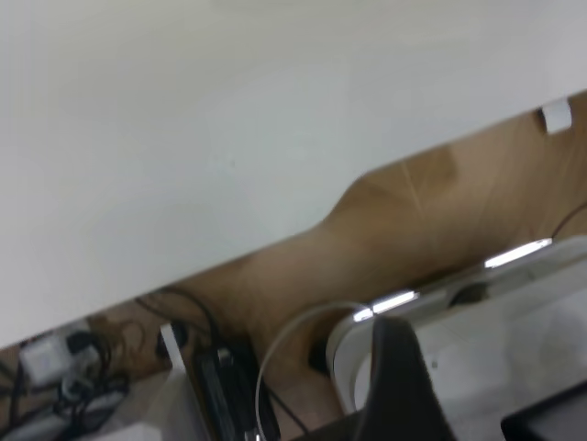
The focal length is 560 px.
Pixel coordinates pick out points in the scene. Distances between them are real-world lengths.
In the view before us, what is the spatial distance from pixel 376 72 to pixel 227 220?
0.525 ft

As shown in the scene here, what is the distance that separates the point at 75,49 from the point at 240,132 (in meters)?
0.131

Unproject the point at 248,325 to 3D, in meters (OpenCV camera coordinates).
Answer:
(-0.087, 0.165, 0.942)

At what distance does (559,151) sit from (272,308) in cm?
58.0

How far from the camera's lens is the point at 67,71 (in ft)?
1.335

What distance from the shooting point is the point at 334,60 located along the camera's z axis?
426mm

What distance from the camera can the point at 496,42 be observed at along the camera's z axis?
1.437 feet

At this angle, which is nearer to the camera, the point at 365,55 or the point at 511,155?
the point at 365,55

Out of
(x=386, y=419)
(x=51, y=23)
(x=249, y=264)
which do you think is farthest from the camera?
(x=249, y=264)

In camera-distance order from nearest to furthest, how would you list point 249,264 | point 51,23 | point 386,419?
point 386,419 → point 51,23 → point 249,264

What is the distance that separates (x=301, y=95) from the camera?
423mm

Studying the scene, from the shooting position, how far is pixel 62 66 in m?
0.407

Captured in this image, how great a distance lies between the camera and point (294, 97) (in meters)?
0.423

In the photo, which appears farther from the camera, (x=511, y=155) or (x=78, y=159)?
(x=511, y=155)

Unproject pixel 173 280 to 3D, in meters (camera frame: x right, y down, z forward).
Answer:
(-0.092, 0.039, 0.411)

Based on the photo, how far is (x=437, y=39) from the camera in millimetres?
433

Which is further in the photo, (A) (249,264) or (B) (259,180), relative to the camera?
(A) (249,264)

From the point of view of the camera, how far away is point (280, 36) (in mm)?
422

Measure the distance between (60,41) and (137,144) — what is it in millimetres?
90

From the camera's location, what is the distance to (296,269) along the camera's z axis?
0.951 meters

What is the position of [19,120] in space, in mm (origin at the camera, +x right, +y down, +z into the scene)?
(-199, -76, 403)

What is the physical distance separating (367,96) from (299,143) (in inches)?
2.49

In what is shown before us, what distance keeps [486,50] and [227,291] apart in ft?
2.016
